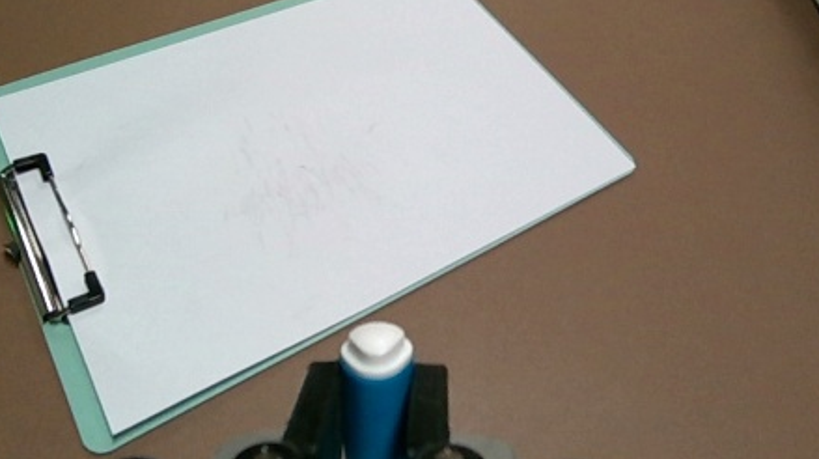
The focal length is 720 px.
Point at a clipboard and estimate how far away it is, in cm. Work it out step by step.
Position in the image: (338, 174)
Opposite edges: (26, 282), (505, 30)
Apparent size = sqrt((505 - 26)^2 + (282 - 30)^2) = 541 px
Real size: about 31.0 cm
Depth = focal length * real size / apparent size = 720 * 31.0 / 541 = 41.3 cm
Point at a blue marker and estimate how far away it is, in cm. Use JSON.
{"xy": [375, 355], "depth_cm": 14.1}
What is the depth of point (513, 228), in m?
0.378
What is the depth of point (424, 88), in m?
0.435
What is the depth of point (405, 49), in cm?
45.5
